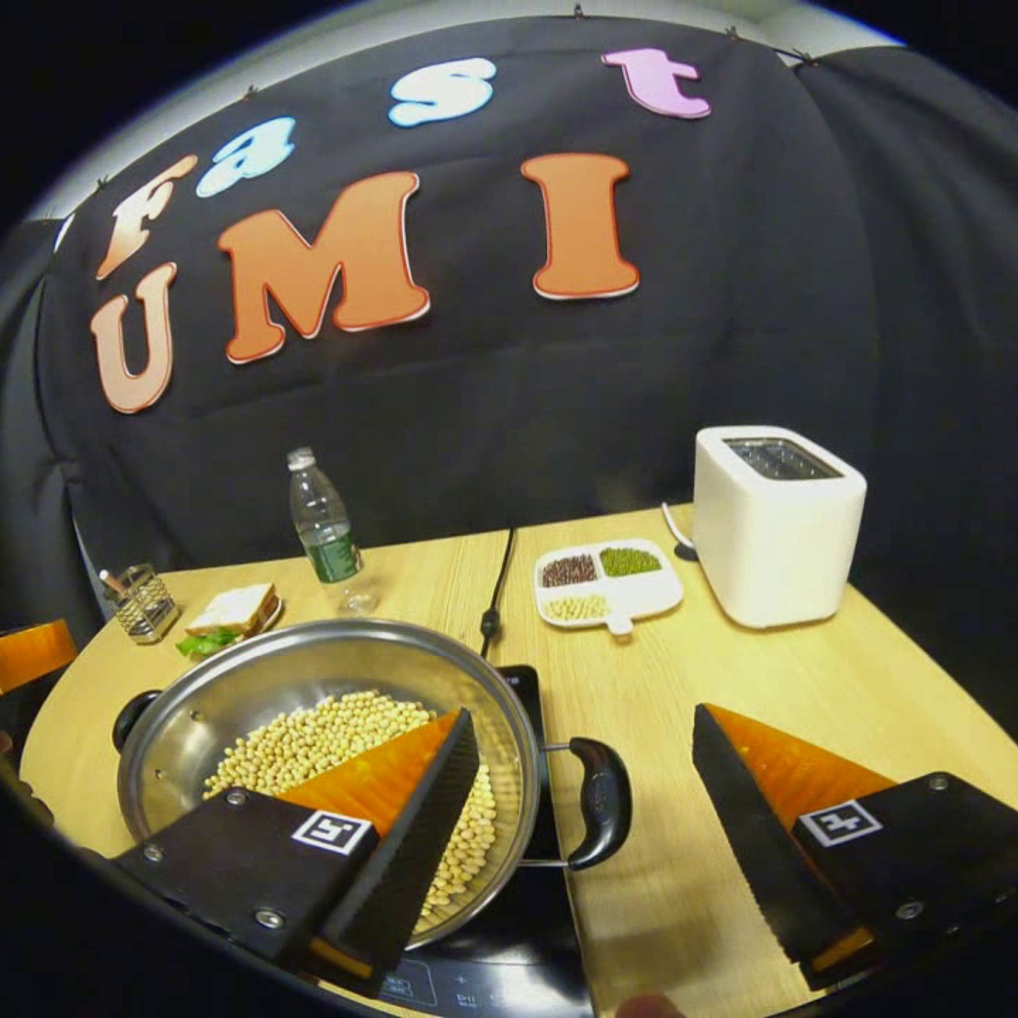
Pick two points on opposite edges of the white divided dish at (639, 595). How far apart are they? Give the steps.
Physical size ~ 16.0 cm
Edges: (537, 599), (679, 579)
Size in the image = sqrt((679 - 537)**2 + (599 - 579)**2) = 143 px
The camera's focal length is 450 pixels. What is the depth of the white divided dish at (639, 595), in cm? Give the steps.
Distance = focal length * physical size / size in the image = 450 * 16.0 / 143 = 50.3 cm
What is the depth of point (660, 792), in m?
0.26
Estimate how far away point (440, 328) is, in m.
0.59
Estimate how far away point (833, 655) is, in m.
0.35
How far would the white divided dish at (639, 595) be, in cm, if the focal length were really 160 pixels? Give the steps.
Distance = focal length * physical size / size in the image = 160 * 16.0 / 143 = 17.9 cm
